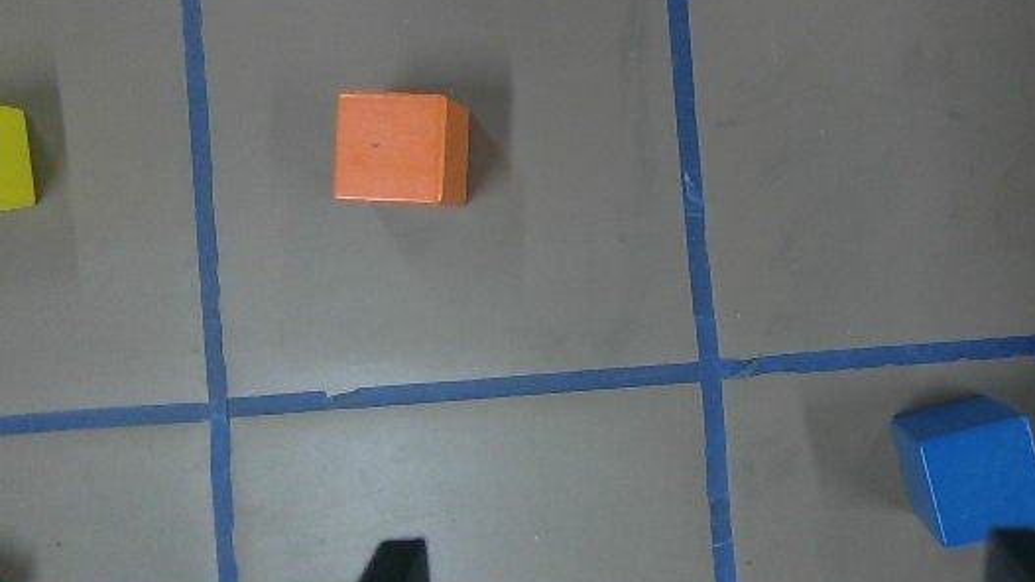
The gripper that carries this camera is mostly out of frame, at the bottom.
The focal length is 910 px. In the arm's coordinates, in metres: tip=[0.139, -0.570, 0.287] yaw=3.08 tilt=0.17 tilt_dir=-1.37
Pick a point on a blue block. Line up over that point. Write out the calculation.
Blue block: at (969, 451)
Where the gripper would land: (688, 383)
Offset right in the image: about 0.121 m
Offset up in the image: about -0.026 m
Image right, in the arm's axes = (cos(yaw), sin(yaw)) = (cos(3.08), sin(3.08)) = (-0.998, 0.062)
Image up, in the arm's axes = (-sin(yaw), cos(yaw)) = (-0.062, -0.998)
Move = offset right * image right + offset up * image up = 0.121 * (-0.998, 0.062) + (-0.026) * (-0.062, -0.998) = (-0.119, 0.033) m
New position = tip + move = (0.139, -0.570) + (-0.119, 0.033) = (0.020, -0.537) m
Distance to move = sqrt((-0.119)^2 + 0.033^2) = 0.123 m
Lined up already (within 0.02 m)? 0.123 >= 0.02, so no
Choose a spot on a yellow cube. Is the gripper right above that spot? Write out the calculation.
Yellow cube: at (14, 144)
Where the gripper would land: (688, 383)
Offset right in the image: about -0.327 m
Offset up in the image: about 0.121 m
Image right, in the arm's axes = (cos(yaw), sin(yaw)) = (cos(3.08), sin(3.08)) = (-0.998, 0.062)
Image up, in the arm's axes = (-sin(yaw), cos(yaw)) = (-0.062, -0.998)
Move = offset right * image right + offset up * image up = -0.327 * (-0.998, 0.062) + 0.121 * (-0.062, -0.998) = (0.319, -0.141) m
New position = tip + move = (0.139, -0.570) + (0.319, -0.141) = (0.458, -0.711) m
Distance to move = sqrt(0.319^2 + (-0.141)^2) = 0.349 m
Lined up (within 0.02 m)? 0.349 >= 0.02, so no
